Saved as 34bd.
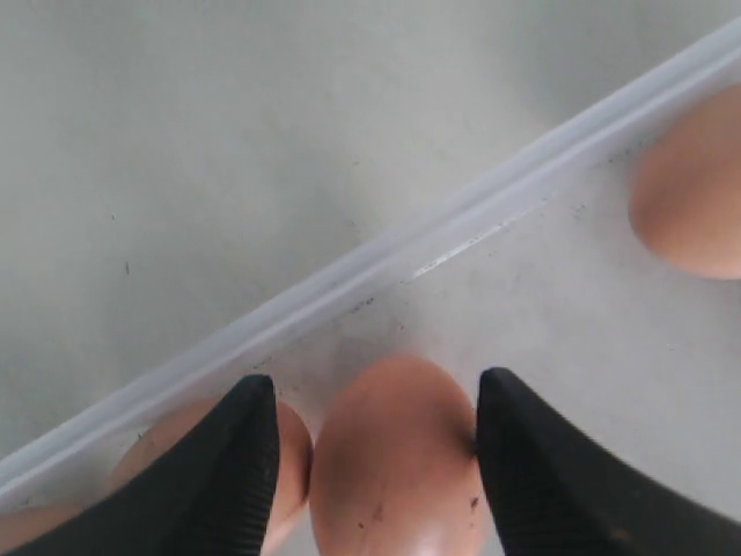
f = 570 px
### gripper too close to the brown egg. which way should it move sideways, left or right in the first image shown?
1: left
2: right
1

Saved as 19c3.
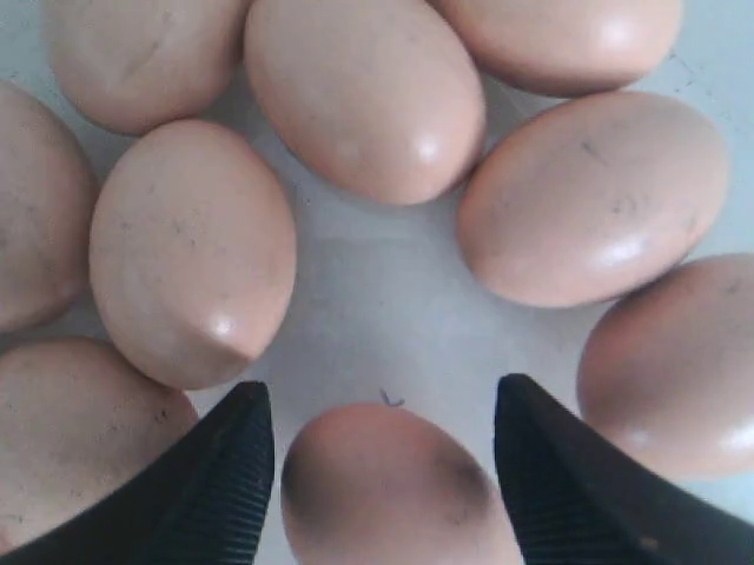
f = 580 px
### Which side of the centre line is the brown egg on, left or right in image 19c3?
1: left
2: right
2

